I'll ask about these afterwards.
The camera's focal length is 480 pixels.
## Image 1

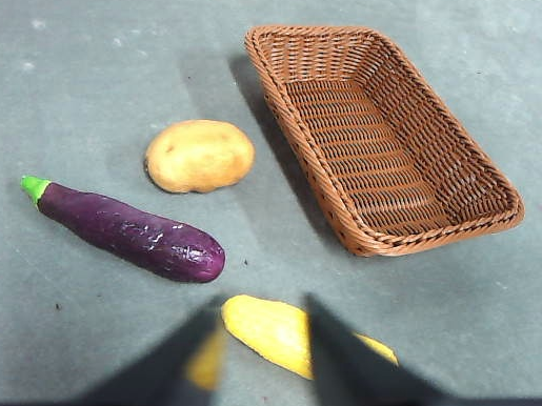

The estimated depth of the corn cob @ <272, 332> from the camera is 32.6 centimetres.
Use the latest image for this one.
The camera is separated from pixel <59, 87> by 46.9 centimetres.
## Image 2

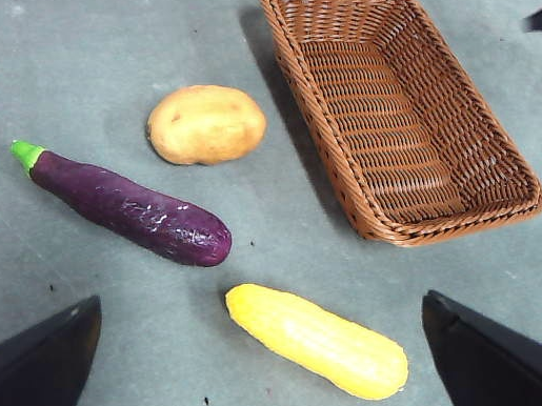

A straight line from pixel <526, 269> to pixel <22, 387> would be 47.8 centimetres long.
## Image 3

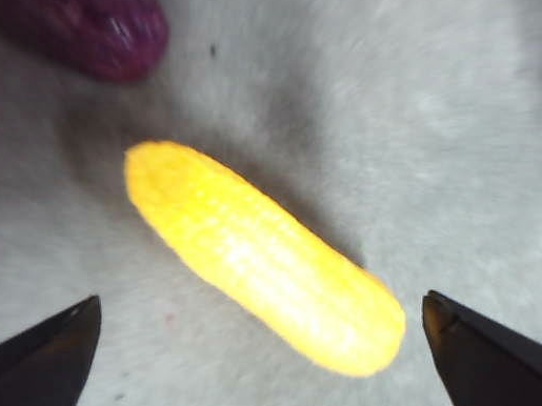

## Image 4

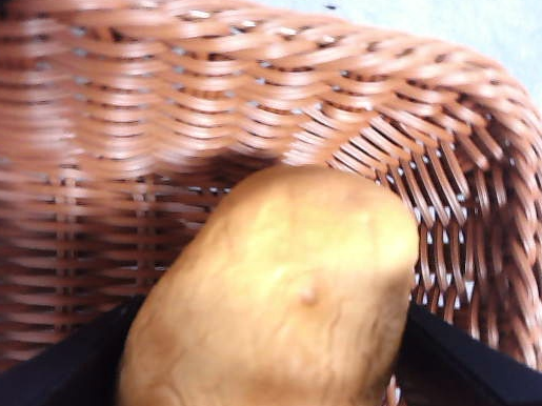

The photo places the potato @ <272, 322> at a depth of 8.9 centimetres.
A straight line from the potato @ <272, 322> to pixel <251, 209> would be 2.4 centimetres long.
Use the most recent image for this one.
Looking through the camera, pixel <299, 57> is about 12.2 centimetres away.
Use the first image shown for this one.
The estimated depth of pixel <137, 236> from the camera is 34.5 centimetres.
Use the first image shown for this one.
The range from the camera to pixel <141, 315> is 34.8 centimetres.
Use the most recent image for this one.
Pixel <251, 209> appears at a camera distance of 10.0 centimetres.
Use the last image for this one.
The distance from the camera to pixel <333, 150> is 16.1 centimetres.
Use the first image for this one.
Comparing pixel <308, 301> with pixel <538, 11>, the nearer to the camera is pixel <308, 301>.
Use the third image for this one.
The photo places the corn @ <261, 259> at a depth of 16.7 centimetres.
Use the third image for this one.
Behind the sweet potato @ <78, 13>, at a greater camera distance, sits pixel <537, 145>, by 15.2 centimetres.
